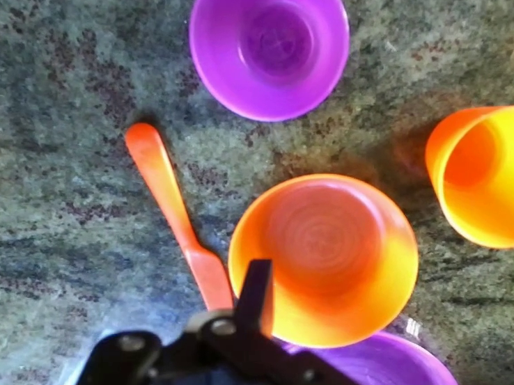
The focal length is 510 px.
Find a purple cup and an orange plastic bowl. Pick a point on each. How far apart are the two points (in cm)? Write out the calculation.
Purple cup: pixel (267, 26), depth ≈ 31.8 cm
Orange plastic bowl: pixel (323, 225), depth ≈ 36.1 cm
Gap in the image plane ≈ 12.9 cm
Depth gap = 36.1 − 31.8 = 4.3 cm
Straight-line distance = √(gap in the image plane² + depth gap²) = √(12.9² + 4.3²) = 13.6 cm
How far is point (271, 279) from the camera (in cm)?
14.2
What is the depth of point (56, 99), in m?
0.33
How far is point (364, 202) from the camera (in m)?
0.35
